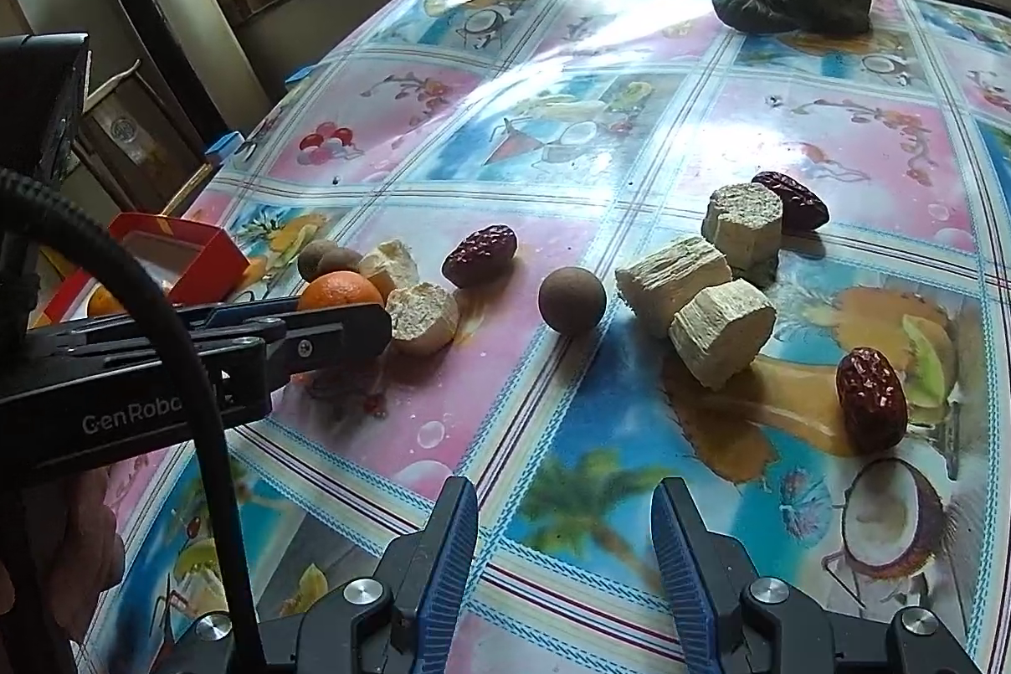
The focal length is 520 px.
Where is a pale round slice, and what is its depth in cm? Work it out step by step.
Position in the image: (424, 314)
Edge pixels: (391, 325), (458, 311)
Span in pixels = sqrt((458 - 391)**2 + (325 - 311)**2) = 68 px
True span ~ 2.5 cm
Distance = focal length * true span / span in pixels = 520 * 2.5 / 68 = 19.1 cm
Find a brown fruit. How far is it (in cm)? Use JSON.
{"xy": [870, 393], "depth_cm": 11.4}
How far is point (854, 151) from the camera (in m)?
0.192
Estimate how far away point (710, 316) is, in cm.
12.8
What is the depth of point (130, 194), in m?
1.188
